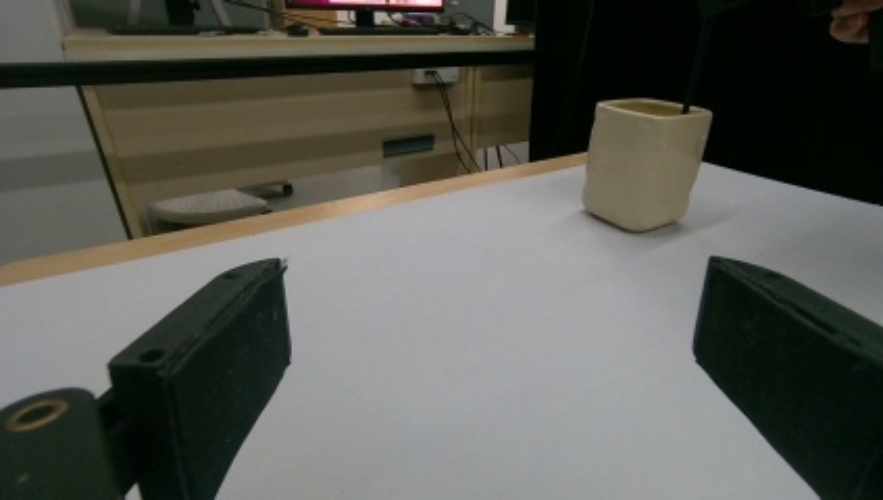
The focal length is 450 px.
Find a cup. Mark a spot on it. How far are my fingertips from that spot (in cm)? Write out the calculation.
Where the fingertips would meet: at (480, 279), depth ≈ 11.4 cm
Cup: at (648, 140), depth ≈ 37.7 cm
Ahead = object depth - fingertip depth = 37.7 - 11.4 = 26.3 cm
Right of the fingertips ≈ 16.3 cm
Down from the fingertips ≈ -9.9 cm
Distance = √(ahead² + right² + down²) = √(26.3² + 16.3² + (-9.9)²) = 32.5 cm
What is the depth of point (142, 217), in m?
1.294
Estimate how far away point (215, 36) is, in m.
1.211
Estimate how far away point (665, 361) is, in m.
0.264
